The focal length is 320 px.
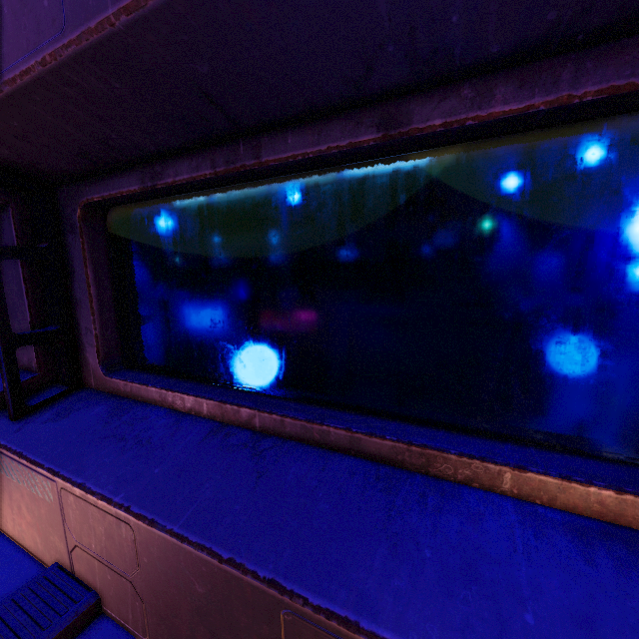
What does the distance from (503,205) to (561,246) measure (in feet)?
0.78

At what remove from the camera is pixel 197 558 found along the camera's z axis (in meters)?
1.13

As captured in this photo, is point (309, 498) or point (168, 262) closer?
point (309, 498)

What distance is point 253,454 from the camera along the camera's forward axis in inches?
58.6

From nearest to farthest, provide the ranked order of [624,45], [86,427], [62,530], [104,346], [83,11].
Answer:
[624,45] < [83,11] < [62,530] < [86,427] < [104,346]

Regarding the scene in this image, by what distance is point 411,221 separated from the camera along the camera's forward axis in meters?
1.30

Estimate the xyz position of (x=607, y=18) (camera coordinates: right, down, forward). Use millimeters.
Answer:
(712, -744, 790)

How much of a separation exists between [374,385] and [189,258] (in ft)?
4.28

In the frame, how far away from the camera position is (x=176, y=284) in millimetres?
1990

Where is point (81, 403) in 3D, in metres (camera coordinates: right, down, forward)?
(-1.59, 0.56, 2.13)

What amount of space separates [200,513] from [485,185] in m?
1.65

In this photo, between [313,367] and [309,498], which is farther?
[313,367]

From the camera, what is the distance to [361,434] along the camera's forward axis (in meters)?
1.36

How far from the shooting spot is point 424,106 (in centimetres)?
106

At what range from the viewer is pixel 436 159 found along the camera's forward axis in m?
1.23

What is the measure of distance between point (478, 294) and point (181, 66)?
51.7 inches

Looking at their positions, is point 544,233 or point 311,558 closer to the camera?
point 311,558

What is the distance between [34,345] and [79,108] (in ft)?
6.10

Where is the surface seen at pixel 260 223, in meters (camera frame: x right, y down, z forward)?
(-0.30, -0.49, 1.64)

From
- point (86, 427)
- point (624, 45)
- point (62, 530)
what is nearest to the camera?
point (624, 45)

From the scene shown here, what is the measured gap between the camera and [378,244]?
1.38 metres

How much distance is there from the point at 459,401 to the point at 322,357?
0.64m

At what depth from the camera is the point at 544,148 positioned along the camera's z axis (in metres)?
1.08
